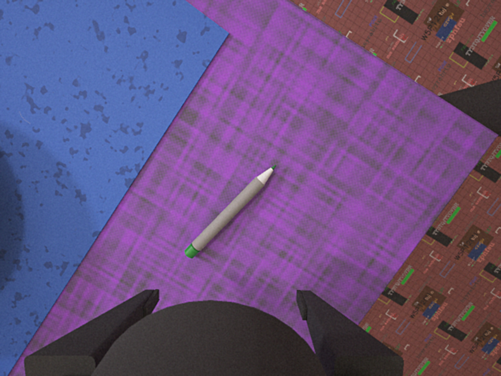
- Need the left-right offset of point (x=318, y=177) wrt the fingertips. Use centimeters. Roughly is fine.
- Maybe 6 cm right.
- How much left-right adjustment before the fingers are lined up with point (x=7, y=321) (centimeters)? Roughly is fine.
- Roughly 19 cm left.
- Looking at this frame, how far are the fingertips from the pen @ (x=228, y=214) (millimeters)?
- It measures 70 mm.
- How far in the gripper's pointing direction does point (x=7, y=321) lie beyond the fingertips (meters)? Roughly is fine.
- 0.08 m forward.
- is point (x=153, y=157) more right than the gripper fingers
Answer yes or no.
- No
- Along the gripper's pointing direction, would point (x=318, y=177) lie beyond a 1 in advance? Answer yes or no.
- Yes
